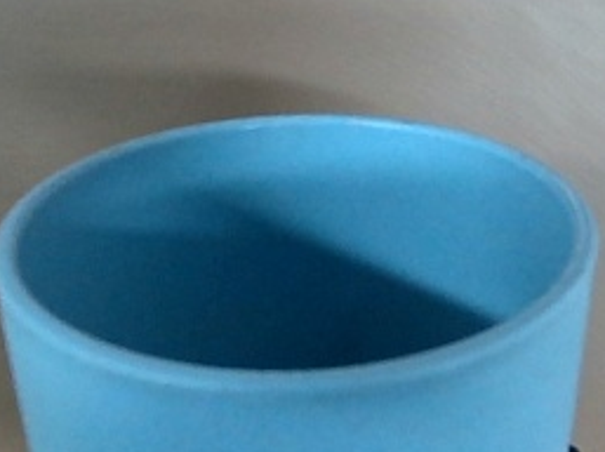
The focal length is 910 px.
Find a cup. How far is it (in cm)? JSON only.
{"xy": [295, 333], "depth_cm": 16.7}
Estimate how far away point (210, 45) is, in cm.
21.9
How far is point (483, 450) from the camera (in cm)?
10.6
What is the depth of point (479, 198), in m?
0.15
